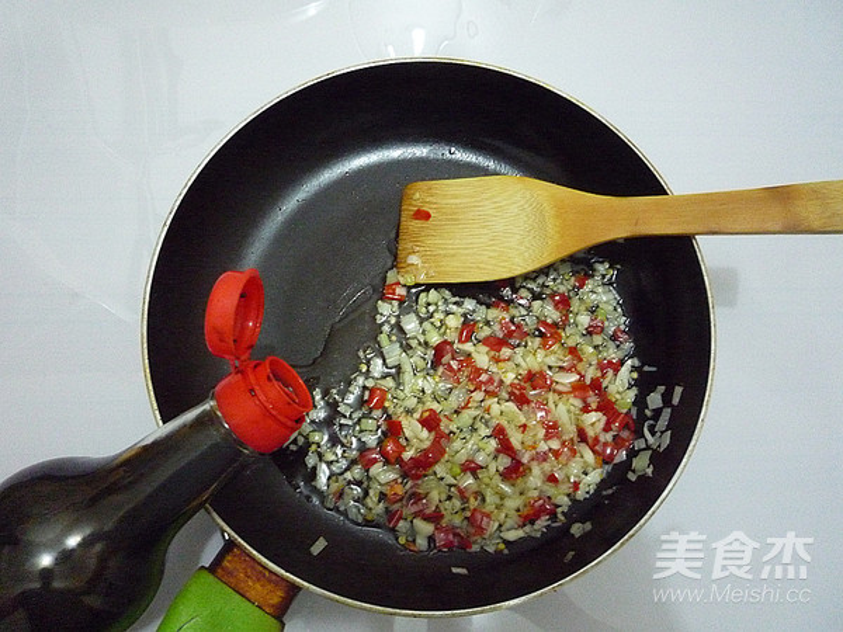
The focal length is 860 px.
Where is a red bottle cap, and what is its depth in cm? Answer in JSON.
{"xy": [252, 381], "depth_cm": 31.2}
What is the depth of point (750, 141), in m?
0.47
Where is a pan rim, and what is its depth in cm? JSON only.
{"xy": [499, 604], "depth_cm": 35.8}
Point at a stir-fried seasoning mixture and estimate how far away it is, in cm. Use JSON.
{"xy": [478, 410], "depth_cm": 41.4}
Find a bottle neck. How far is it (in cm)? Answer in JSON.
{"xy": [177, 468], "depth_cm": 32.2}
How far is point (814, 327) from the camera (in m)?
0.45
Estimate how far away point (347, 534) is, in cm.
41.0
